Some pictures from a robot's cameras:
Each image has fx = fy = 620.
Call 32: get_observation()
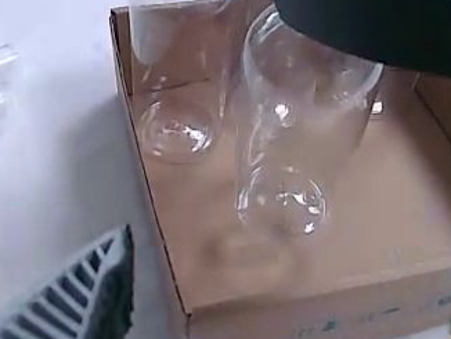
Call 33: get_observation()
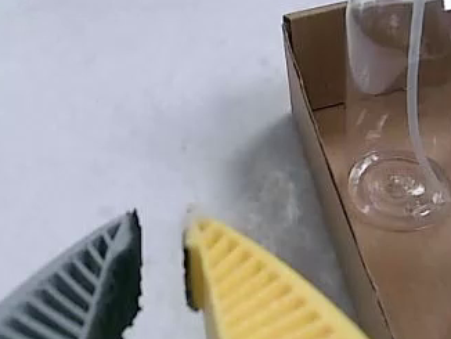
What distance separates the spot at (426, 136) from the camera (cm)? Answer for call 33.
The spot at (426, 136) is at a depth of 26.4 centimeters.
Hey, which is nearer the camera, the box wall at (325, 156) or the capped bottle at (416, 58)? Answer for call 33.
Between the box wall at (325, 156) and the capped bottle at (416, 58), the lens is nearest to the capped bottle.
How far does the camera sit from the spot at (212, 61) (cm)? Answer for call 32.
The spot at (212, 61) appears at a camera distance of 30.5 centimeters.
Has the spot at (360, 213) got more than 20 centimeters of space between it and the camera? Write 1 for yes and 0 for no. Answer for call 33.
1
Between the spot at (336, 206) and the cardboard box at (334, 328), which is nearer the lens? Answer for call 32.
Comparing the cardboard box at (334, 328) with the spot at (336, 206), the nearer to the camera is the cardboard box at (334, 328).
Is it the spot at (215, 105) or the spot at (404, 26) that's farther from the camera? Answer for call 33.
Of the spot at (215, 105) and the spot at (404, 26), the one sitting further away is the spot at (215, 105).
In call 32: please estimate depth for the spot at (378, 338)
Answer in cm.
Relative to the camera, the spot at (378, 338) sits at a depth of 28.3 centimeters.
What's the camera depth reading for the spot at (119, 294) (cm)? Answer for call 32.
The camera's distance to the spot at (119, 294) comes out to 11.0 centimeters.
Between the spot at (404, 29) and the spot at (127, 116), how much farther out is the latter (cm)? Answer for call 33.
Subtracting the depth of the spot at (404, 29) from that of the spot at (127, 116) gives 15.6 centimeters.
